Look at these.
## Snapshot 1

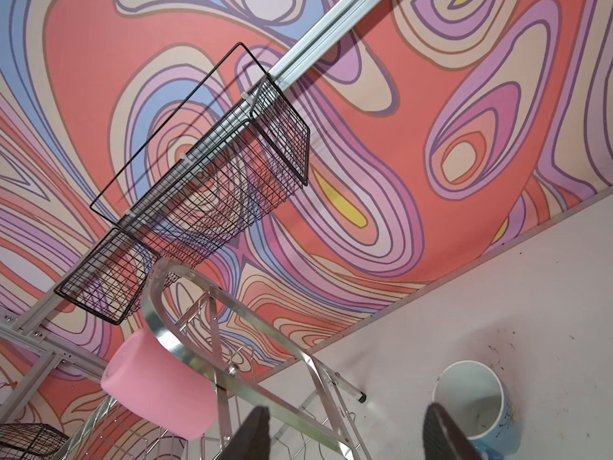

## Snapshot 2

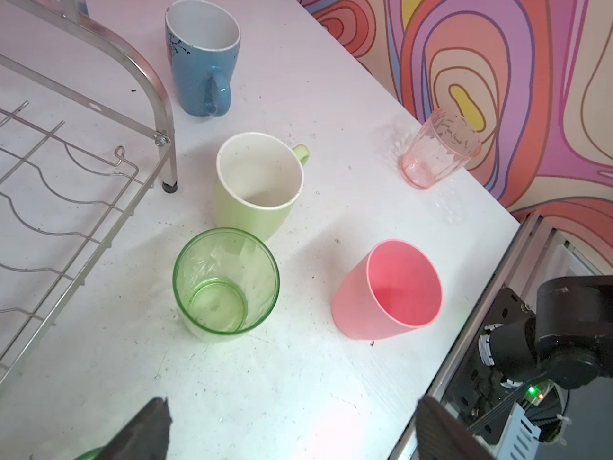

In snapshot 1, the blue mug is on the right.
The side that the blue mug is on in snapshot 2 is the left.
